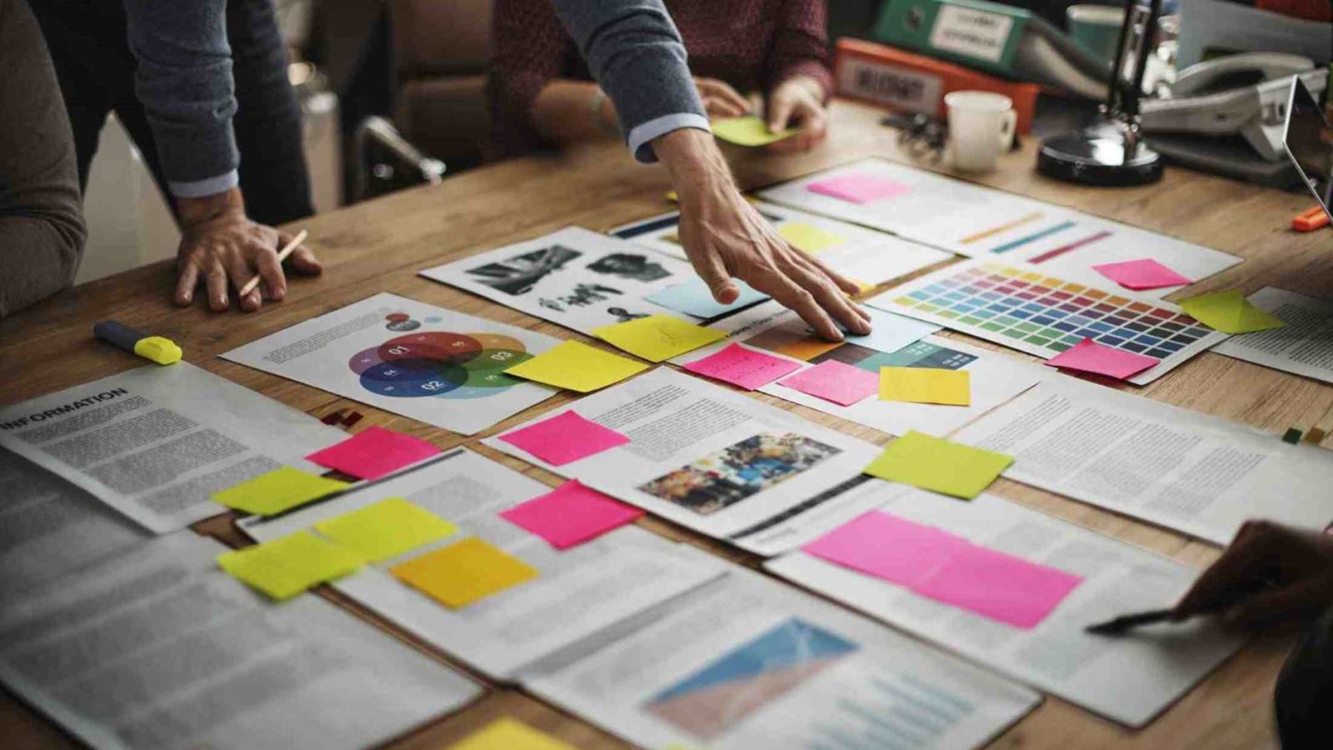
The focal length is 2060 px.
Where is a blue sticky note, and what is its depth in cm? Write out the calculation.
Pixel: (703, 299)
Edge pixels: (644, 297), (766, 297)
Size in the image = 766 - 644 = 122 px
Real size: about 9.1 cm
Distance from the camera = focal length * real size / size in the image = 2060 * 9.1 / 122 = 153.7 cm
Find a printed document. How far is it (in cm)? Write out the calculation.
Pixel: (515, 609)
Edge pixels: (243, 525), (719, 572)
Size in the image = sqrt((719 - 243)^2 + (572 - 525)^2) = 478 px
Real size: about 26.4 cm
Distance from the camera = focal length * real size / size in the image = 2060 * 26.4 / 478 = 113.8 cm
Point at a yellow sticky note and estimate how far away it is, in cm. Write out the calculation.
Pixel: (290, 563)
Edge pixels: (219, 566), (364, 558)
Size in the image = sqrt((364 - 219)^2 + (566 - 558)^2) = 145 px
Real size: about 8.1 cm
Distance from the camera = focal length * real size / size in the image = 2060 * 8.1 / 145 = 115.1 cm
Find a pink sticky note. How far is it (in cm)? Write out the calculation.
Pixel: (888, 547)
Edge pixels: (806, 545), (970, 545)
Size in the image = 970 - 806 = 164 px
Real size: about 9.3 cm
Distance from the camera = focal length * real size / size in the image = 2060 * 9.3 / 164 = 116.8 cm
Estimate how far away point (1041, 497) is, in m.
1.228
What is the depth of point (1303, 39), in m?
1.878
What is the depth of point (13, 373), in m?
1.381
